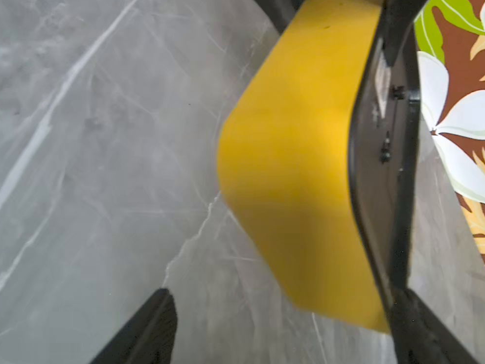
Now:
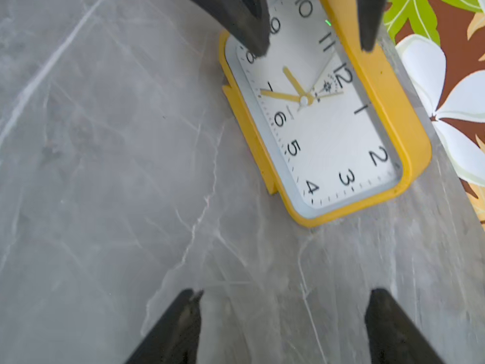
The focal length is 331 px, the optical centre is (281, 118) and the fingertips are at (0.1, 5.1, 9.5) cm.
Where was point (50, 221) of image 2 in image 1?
[89, 183]
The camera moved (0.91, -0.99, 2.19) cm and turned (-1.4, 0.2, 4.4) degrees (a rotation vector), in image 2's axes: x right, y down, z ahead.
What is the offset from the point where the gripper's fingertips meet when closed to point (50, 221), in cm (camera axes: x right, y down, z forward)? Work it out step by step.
Match in image 1: (89, 183)
Lens distortion: small
Without the rotation = (89, 183) rotated by (1.4, -0.2, -4.4) degrees = (94, 189)
Shift in x = 94 - 50 = 44 px
Pixels from centre = 94 - 281 = -187 px
Depth = (focal length * move right - pixels from centre * move ahead) / shift = (331 * 0.91 - (-187) * 2.19) / 44 = (301.21 - (-409.53)) / 44 = 710.74 / 44 = 16.2 cm
Right of the camera: about -11.4 cm
Down from the camera: about 4.7 cm
Offset = (right, down, depth) - fingertips = (-11.4, 4.7, 16.2) - (0.1, 5.1, 9.5) = (-11.5, -0.4, 6.7) cm
Would the fingertips close on that exact spot? no
